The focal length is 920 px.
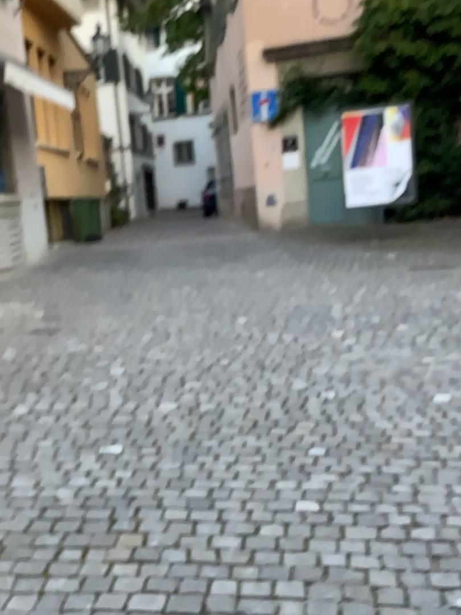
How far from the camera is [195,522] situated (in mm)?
3229

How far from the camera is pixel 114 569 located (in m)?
2.88

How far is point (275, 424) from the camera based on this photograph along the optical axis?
14.3 ft

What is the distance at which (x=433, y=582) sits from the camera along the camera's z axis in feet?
9.10

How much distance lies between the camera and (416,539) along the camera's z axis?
3.07m

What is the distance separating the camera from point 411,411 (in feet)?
14.7

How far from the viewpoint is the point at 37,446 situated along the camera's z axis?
413 centimetres

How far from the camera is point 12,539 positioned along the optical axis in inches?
123

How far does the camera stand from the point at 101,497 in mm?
3484
